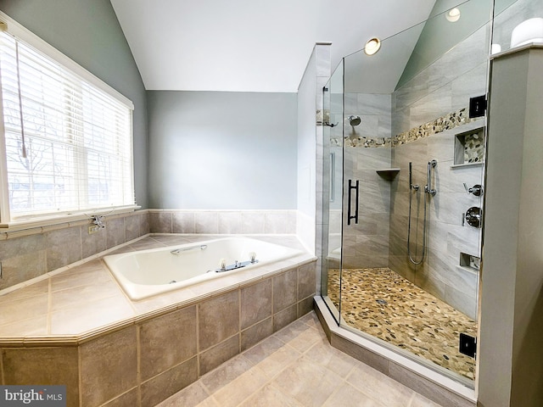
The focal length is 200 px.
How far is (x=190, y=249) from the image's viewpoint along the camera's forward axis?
2195 mm

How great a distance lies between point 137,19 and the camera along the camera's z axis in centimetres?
202

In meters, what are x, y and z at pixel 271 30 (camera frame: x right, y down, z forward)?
(0.00, -1.75, 2.05)

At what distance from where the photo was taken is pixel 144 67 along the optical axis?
2408 mm

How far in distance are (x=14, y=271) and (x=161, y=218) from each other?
1.50 m

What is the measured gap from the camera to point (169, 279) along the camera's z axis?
204 centimetres

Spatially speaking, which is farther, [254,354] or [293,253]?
[293,253]

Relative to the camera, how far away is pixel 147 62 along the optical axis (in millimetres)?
2359

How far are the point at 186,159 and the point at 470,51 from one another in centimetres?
304

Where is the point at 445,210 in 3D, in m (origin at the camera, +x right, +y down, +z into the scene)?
(1.66, 0.07, 1.93)

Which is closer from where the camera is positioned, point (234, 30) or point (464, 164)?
point (464, 164)

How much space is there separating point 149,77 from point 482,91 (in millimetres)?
3302

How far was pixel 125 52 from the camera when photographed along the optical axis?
2166 millimetres

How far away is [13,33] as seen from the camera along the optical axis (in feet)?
3.84

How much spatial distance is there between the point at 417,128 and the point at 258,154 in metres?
1.88

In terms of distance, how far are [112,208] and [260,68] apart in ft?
7.29

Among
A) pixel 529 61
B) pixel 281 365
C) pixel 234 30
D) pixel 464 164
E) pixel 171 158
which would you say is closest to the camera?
pixel 529 61

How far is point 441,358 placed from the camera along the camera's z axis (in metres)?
1.23

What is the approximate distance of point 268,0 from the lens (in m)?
1.85

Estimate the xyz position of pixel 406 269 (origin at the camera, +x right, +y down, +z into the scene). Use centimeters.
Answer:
(161, 78, 242)

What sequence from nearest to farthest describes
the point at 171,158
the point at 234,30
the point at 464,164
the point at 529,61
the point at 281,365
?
the point at 529,61 → the point at 281,365 → the point at 464,164 → the point at 234,30 → the point at 171,158

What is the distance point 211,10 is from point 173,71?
83cm

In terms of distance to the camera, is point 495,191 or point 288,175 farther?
point 288,175
